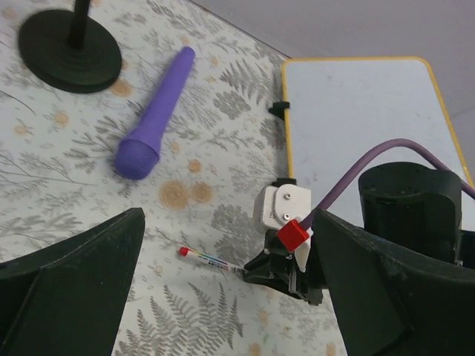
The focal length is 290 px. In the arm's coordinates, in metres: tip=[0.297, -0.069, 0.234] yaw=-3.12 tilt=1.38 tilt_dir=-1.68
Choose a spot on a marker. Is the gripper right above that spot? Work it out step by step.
Marker: at (187, 252)
Where the gripper would land: (116, 270)
Error right in the picture ≈ 0.078 m
Error up in the picture ≈ 0.027 m
Picture right, in the arm's axes = (cos(yaw), sin(yaw)) = (cos(-3.12), sin(-3.12)) = (-1.000, -0.022)
Picture up, in the arm's axes = (-sin(yaw), cos(yaw)) = (0.022, -1.000)
Move = error right × picture right + error up × picture up = 0.078 × (-1.000, -0.022) + 0.027 × (0.022, -1.000) = (-0.077, -0.029) m
Goal = tip + move = (0.297, -0.069) + (-0.077, -0.029) = (0.220, -0.098) m
Length of the move = √((-0.077)² + (-0.029)²) = 0.082 m
Lined up (within 0.02 m)? 0.082 ≥ 0.02, so no
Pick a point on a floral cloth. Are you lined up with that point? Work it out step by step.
Floral cloth: at (223, 150)
Where the gripper would land: (116, 270)
Error right in the picture ≈ 0.123 m
Error up in the picture ≈ 0.187 m
Picture right, in the arm's axes = (cos(yaw), sin(yaw)) = (cos(-3.12), sin(-3.12)) = (-1.000, -0.022)
Picture up, in the arm's axes = (-sin(yaw), cos(yaw)) = (0.022, -1.000)
Move = error right × picture right + error up × picture up = 0.123 × (-1.000, -0.022) + 0.187 × (0.022, -1.000) = (-0.119, -0.190) m
Goal = tip + move = (0.297, -0.069) + (-0.119, -0.190) = (0.178, -0.259) m
Length of the move = √((-0.119)² + (-0.190)²) = 0.224 m
Lined up (within 0.02 m)? 0.224 ≥ 0.02, so no
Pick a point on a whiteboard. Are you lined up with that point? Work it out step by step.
Whiteboard: at (352, 104)
Where the gripper would land: (116, 270)
Error right in the picture ≈ 0.322 m
Error up in the picture ≈ 0.300 m
Picture right, in the arm's axes = (cos(yaw), sin(yaw)) = (cos(-3.12), sin(-3.12)) = (-1.000, -0.022)
Picture up, in the arm's axes = (-sin(yaw), cos(yaw)) = (0.022, -1.000)
Move = error right × picture right + error up × picture up = 0.322 × (-1.000, -0.022) + 0.300 × (0.022, -1.000) = (-0.315, -0.307) m
Goal = tip + move = (0.297, -0.069) + (-0.315, -0.307) = (-0.018, -0.376) m
Length of the move = √((-0.315)² + (-0.307)²) = 0.440 m
Lined up (within 0.02 m)? 0.440 ≥ 0.02, so no
